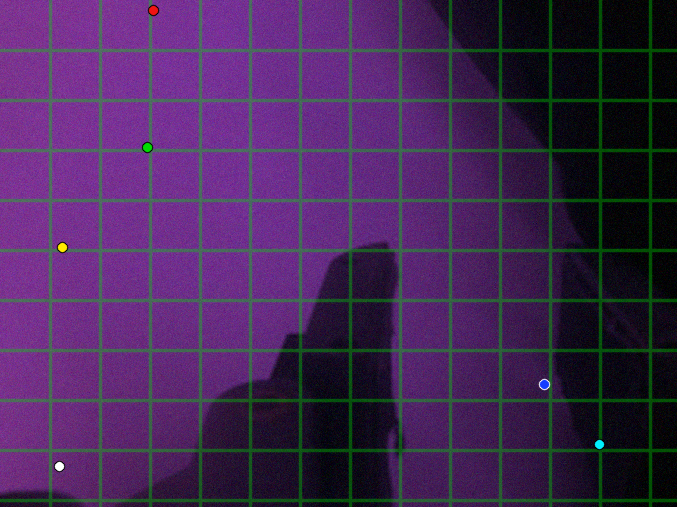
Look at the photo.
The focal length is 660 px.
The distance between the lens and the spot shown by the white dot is 12cm.
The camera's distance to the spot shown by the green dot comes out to 15cm.
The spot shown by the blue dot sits 12cm from the camera.
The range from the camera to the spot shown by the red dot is 17cm.
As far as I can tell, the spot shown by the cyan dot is 8cm from the camera.
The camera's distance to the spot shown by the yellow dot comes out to 14cm.
